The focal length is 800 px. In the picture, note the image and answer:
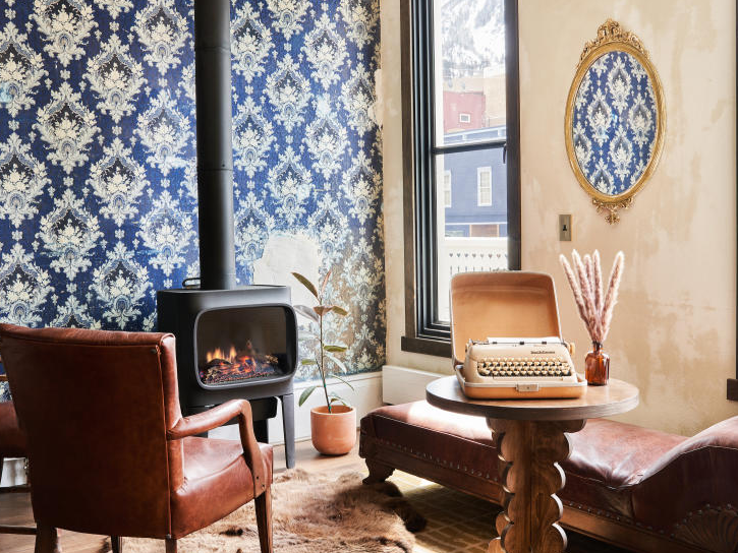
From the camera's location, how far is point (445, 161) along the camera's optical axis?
5319 millimetres

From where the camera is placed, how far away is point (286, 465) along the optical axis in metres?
4.47

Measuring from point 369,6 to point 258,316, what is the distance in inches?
92.2

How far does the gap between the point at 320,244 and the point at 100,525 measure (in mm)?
2928

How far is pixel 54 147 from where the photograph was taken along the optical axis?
4.31m

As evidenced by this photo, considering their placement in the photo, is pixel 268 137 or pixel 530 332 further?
pixel 268 137

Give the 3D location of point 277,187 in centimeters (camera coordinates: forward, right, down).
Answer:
(509, -58, -56)

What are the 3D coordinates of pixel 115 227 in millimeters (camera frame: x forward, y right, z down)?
(4509, -1422, -277)

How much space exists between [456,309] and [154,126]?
222cm

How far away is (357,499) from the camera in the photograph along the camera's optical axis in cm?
376

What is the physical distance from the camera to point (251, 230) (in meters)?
4.98

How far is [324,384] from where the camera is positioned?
4.78 metres

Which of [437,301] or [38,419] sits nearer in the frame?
[38,419]

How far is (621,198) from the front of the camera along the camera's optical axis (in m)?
3.97

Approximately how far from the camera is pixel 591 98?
413cm

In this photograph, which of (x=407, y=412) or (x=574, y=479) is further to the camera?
(x=407, y=412)

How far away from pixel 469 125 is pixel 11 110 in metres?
2.68

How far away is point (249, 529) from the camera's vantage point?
346 centimetres

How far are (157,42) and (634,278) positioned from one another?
9.62 ft

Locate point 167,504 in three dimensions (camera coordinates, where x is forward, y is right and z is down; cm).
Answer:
(253, -63, 72)

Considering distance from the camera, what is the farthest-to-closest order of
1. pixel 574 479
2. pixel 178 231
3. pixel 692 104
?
1. pixel 178 231
2. pixel 692 104
3. pixel 574 479

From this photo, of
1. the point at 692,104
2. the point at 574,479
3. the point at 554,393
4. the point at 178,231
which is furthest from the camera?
the point at 178,231

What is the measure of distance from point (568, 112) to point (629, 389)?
6.76 ft
